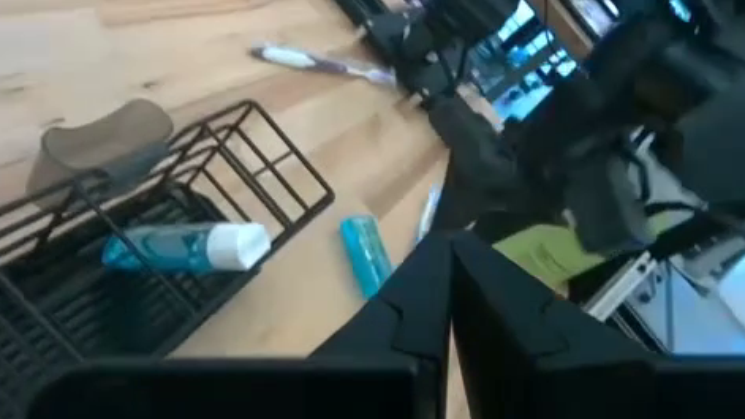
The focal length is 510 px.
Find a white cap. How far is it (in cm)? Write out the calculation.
Pixel: (236, 241)
Edges: (206, 246), (269, 246)
Span in pixels = 269 − 206 = 63 px
Actual span ≈ 2.9 cm
Distance from the camera = focal length × actual span ÷ span in pixels = 510 × 2.9 ÷ 63 = 23.5 cm
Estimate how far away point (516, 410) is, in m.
0.065
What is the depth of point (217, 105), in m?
0.410
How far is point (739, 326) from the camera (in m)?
3.981
